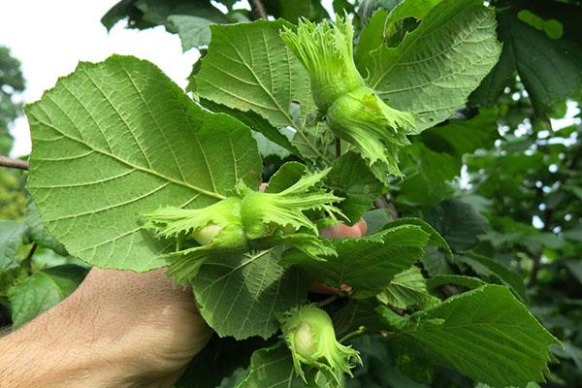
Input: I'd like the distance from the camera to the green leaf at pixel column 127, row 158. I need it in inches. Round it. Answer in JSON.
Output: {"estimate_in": 20}
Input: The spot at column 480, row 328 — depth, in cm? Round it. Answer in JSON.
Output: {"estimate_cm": 50}
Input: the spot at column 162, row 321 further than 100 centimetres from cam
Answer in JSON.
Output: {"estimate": false}
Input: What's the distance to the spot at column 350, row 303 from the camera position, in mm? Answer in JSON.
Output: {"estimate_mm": 540}
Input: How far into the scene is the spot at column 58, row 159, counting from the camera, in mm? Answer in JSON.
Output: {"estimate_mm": 487}
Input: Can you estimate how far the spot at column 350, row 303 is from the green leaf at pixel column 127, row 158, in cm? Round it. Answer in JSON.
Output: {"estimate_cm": 15}
